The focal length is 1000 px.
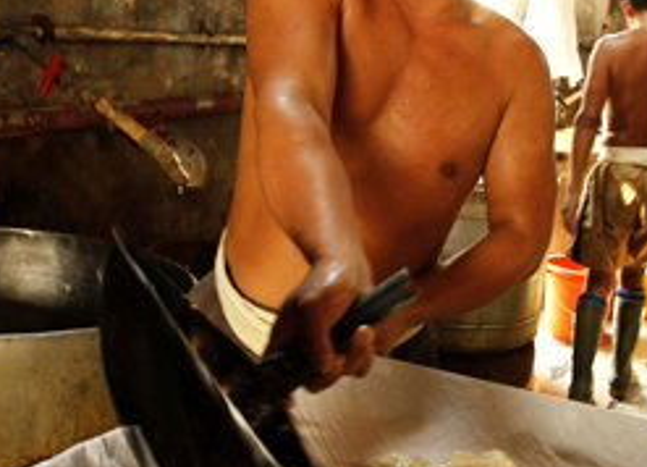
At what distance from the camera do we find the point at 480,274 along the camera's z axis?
219 centimetres

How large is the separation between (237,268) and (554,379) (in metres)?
4.09

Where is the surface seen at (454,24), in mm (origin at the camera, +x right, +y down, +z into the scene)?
(301, -475, 2256)

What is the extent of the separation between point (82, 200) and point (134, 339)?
2961mm

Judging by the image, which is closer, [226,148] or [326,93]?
[326,93]

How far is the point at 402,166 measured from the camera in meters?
2.24

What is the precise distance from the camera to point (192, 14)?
444 centimetres

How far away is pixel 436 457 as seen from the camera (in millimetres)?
1879

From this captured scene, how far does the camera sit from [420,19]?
222cm

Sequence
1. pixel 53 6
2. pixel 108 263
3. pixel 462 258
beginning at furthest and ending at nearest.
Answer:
pixel 53 6, pixel 462 258, pixel 108 263

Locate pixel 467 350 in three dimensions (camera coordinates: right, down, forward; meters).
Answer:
(0.61, 0.49, 4.19)

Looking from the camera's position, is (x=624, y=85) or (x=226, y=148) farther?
(x=624, y=85)

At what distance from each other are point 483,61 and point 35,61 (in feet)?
5.69

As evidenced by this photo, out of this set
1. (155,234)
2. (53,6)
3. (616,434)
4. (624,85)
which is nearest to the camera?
(616,434)

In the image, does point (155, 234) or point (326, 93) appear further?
point (155, 234)

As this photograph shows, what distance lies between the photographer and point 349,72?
215cm

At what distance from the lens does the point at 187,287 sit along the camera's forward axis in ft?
9.15

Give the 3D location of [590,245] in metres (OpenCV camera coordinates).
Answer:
(1.63, 0.07, 5.93)

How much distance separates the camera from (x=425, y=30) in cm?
222

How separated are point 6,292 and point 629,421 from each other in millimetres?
2028

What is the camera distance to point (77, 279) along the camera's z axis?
3.12 metres

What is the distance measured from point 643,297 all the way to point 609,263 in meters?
0.32

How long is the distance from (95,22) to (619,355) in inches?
142
